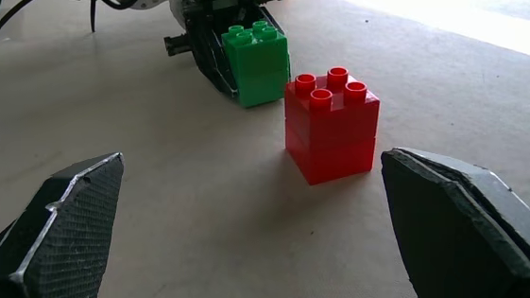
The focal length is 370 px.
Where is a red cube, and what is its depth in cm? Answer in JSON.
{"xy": [332, 127], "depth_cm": 15.7}
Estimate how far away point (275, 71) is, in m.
0.22
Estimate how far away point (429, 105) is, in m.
0.21
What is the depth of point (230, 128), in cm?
21.7
